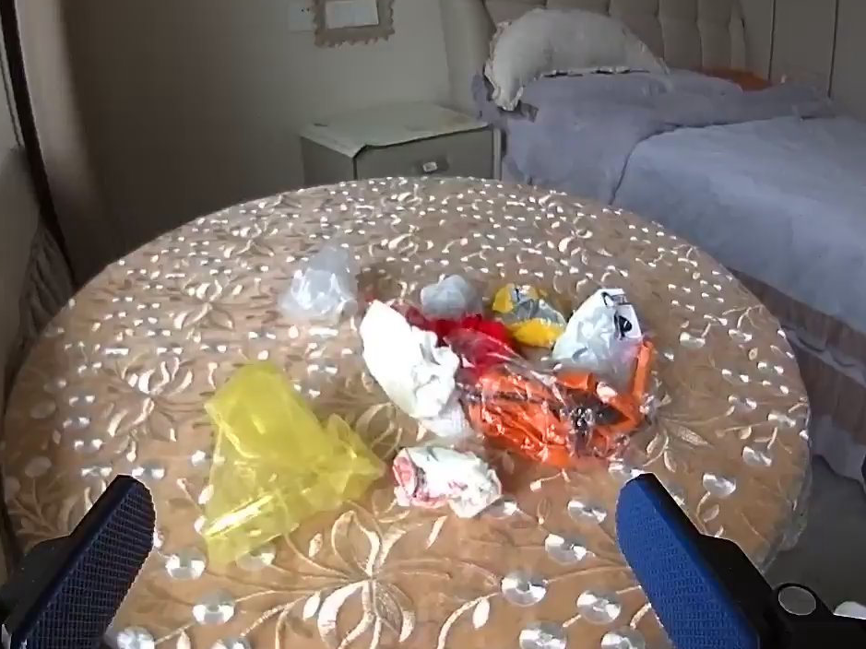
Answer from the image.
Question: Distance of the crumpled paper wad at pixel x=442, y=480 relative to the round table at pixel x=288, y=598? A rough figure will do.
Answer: 11 centimeters.

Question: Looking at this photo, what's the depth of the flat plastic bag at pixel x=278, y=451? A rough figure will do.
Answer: 31 centimeters.

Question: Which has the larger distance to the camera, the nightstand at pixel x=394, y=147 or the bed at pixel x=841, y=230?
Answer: The nightstand.

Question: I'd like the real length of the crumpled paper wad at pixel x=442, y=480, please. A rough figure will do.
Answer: 7 centimeters.

